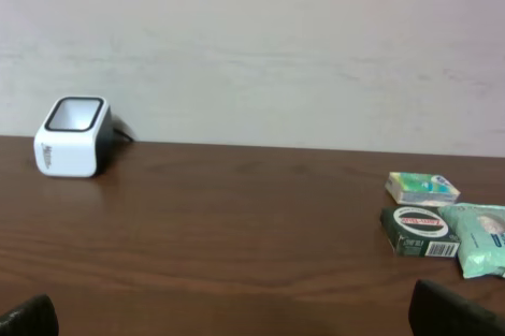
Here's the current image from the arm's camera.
does the green box at [422, 187] fall within 90 cm of gripper tips
Reply YES or NO. YES
For alignment with the pale green packet at [492, 241], would you move the gripper left or right? right
What forward advance puts the fingertips level with the dark box at [420, 233] in cm? 24.7 cm
